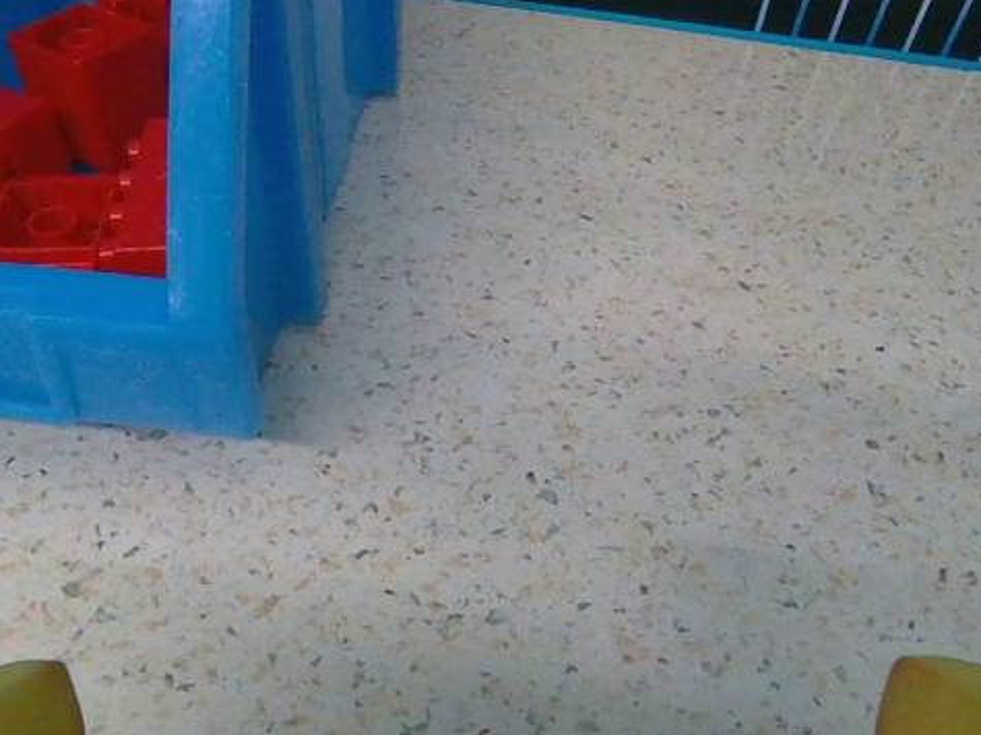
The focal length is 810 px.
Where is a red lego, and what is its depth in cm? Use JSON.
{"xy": [93, 58], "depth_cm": 24.4}
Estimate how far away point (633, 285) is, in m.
0.254
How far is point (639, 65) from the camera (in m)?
0.354
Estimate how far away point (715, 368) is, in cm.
23.2
